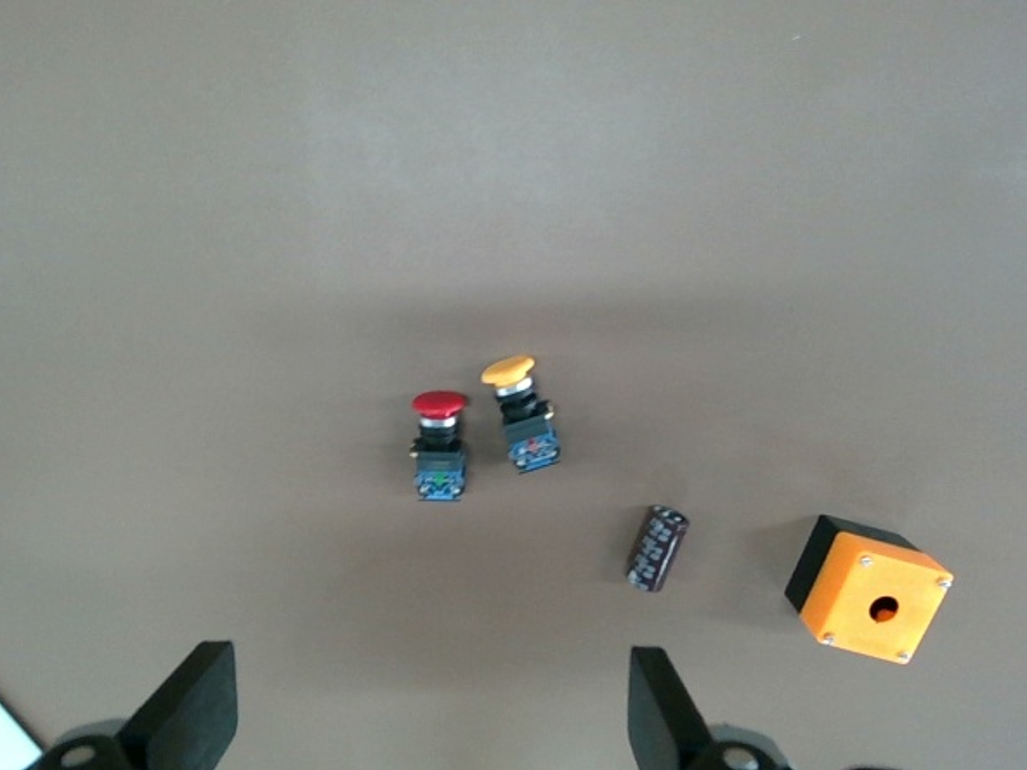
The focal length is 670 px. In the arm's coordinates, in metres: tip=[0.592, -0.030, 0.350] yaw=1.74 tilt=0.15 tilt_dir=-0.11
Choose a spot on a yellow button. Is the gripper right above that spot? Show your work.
Yellow button: pixel (503, 373)
Going straight down, the gripper lands at: (482, 379)
Gap right in the picture: about 0.015 m
Gap up in the picture: about 0.011 m
Picture right, in the arm's axes = (cos(yaw), sin(yaw)) = (cos(1.74), sin(1.74)) = (-0.168, 0.986)
Picture up, in the arm's axes = (-sin(yaw), cos(yaw)) = (-0.986, -0.168)
Move = gap right * picture right + gap up * picture up = 0.015 * (-0.168, 0.986) + 0.011 * (-0.986, -0.168) = (-0.013, 0.013) m
Goal = tip + move = (0.592, -0.030) + (-0.013, 0.013) = (0.579, -0.017) m
Distance to move = sqrt((-0.013)^2 + 0.013^2) = 0.018 m
Lined up (within 0.02 m)? 0.018 < 0.02, so yes
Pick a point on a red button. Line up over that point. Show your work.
Red button: pixel (438, 403)
Going straight down, the gripper lands at: (482, 379)
Gap right in the picture: about -0.033 m
Gap up in the picture: about -0.013 m
Picture right, in the arm's axes = (cos(yaw), sin(yaw)) = (cos(1.74), sin(1.74)) = (-0.168, 0.986)
Picture up, in the arm's axes = (-sin(yaw), cos(yaw)) = (-0.986, -0.168)
Move = gap right * picture right + gap up * picture up = -0.033 * (-0.168, 0.986) + (-0.013) * (-0.986, -0.168) = (0.018, -0.030) m
Goal = tip + move = (0.592, -0.030) + (0.018, -0.030) = (0.610, -0.060) m
Distance to move = sqrt(0.018^2 + (-0.030)^2) = 0.035 m
Lined up before moving (within 0.02 m)? 0.035 >= 0.02, so no
